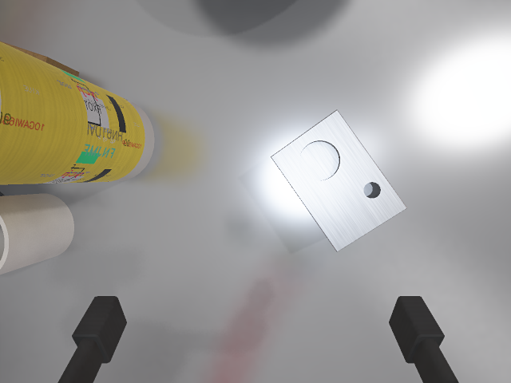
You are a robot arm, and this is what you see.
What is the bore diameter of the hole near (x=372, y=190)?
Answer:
Approx. 1.0 centimetres.
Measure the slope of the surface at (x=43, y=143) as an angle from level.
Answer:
Approx. 90°.
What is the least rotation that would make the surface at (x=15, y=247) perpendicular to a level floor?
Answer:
Approx. 0°.
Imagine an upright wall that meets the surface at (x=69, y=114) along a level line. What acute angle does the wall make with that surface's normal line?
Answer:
Approx. 90°.
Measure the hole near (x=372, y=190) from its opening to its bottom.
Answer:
Approx. 1.8 centimetres.
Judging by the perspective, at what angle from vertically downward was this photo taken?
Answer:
Approx. 9°.
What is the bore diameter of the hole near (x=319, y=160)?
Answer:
Approx. 2.4 centimetres.
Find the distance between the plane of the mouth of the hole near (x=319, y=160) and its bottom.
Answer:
Approx. 0.6 centimetres.
